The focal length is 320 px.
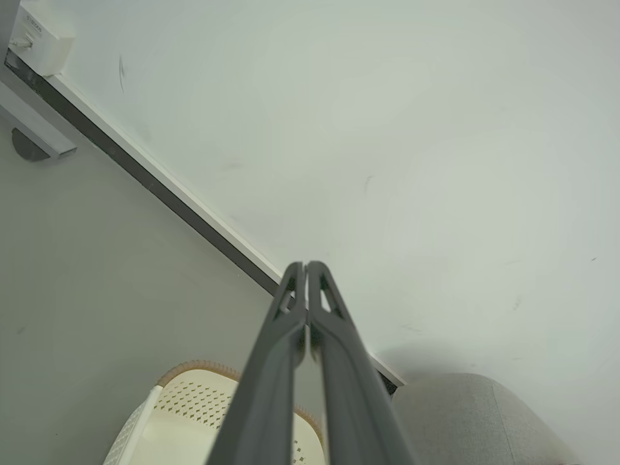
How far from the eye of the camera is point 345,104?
0.55 m

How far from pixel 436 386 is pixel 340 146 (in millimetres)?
542

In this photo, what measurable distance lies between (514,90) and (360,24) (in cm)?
26.0

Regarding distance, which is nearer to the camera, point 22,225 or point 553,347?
point 22,225

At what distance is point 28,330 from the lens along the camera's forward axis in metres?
0.40

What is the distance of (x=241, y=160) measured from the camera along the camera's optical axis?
0.63m

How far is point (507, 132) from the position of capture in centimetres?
52.8

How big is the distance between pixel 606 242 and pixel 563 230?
0.09m

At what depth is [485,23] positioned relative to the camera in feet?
1.52

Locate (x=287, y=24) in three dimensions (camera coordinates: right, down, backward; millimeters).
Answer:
(-35, -330, -504)

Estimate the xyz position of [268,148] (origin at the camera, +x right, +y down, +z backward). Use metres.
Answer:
(-0.079, -0.161, -0.611)

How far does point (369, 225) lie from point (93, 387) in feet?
1.79

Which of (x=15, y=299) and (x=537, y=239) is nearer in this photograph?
(x=15, y=299)

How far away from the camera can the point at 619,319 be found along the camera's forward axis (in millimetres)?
660

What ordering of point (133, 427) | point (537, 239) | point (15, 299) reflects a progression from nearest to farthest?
point (133, 427)
point (15, 299)
point (537, 239)

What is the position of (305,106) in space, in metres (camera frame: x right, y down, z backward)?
(-0.008, -0.222, -0.561)

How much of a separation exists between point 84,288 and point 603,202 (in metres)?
0.90

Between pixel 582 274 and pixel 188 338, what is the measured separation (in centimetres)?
78.3

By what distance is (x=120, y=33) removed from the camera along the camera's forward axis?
548 mm

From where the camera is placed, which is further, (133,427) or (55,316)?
(55,316)

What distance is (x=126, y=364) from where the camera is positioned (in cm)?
47.1

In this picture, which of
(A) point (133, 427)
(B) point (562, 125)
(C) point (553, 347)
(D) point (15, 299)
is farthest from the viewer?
(C) point (553, 347)

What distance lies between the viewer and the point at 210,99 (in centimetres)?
58.1
